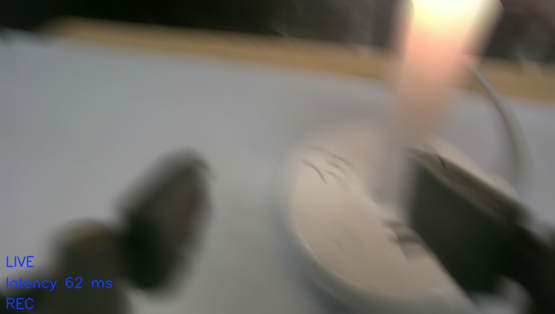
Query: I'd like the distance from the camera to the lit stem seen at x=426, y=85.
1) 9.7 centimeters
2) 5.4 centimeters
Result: 1)
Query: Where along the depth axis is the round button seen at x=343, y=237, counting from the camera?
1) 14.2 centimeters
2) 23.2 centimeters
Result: 1)
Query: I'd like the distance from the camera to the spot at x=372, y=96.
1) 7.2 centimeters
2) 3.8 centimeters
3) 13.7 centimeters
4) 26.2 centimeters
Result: 4)
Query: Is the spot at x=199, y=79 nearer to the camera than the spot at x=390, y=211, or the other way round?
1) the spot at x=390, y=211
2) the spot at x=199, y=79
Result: 1)
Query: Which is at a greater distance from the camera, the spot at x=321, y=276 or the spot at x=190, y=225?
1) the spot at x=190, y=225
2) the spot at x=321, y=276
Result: 2)
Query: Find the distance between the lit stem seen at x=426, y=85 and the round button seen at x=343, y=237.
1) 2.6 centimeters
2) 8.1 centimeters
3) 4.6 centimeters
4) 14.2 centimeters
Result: 2)
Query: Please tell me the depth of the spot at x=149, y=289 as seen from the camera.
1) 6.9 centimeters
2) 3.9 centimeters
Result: 1)
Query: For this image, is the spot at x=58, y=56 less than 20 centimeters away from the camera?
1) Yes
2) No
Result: 2)
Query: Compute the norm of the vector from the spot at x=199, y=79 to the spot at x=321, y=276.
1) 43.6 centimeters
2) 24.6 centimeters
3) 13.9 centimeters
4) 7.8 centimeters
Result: 2)
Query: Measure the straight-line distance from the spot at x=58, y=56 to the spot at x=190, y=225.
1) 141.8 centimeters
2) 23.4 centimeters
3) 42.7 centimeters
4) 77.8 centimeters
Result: 3)
